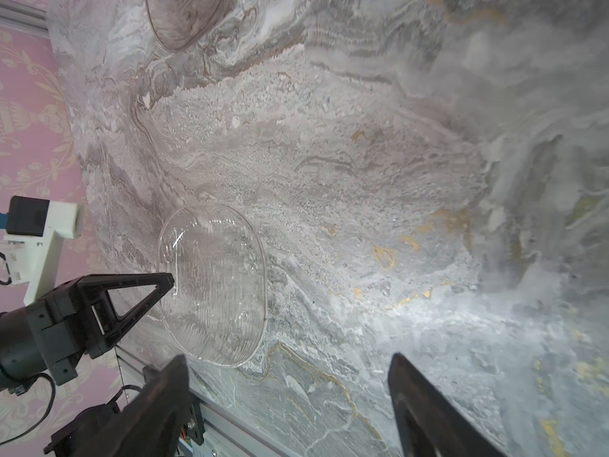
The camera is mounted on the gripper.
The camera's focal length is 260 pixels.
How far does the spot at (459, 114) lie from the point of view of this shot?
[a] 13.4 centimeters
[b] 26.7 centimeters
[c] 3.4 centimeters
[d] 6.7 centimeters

a

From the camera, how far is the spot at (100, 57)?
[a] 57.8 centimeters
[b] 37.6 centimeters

b

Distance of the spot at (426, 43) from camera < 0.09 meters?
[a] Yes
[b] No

b

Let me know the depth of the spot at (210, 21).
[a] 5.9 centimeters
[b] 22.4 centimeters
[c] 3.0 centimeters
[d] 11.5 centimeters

b

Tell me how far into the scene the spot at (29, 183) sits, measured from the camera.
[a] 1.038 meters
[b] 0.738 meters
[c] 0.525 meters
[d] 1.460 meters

c

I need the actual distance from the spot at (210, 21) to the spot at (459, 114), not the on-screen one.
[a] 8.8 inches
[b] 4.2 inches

a

